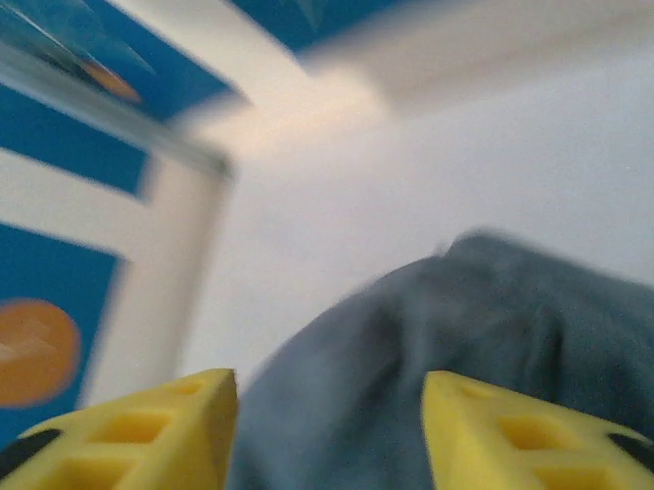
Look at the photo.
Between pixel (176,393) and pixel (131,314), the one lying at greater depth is pixel (131,314).
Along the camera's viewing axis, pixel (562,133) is thirty-nine centimetres out.
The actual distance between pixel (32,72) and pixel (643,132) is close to eighty centimetres.
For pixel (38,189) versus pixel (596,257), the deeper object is pixel (38,189).
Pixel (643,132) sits thirty-four centimetres from the camera.
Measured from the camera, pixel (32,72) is sixty-two centimetres away.
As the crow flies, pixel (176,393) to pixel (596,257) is thirty-seven centimetres.
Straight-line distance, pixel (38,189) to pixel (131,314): twenty-six centimetres.
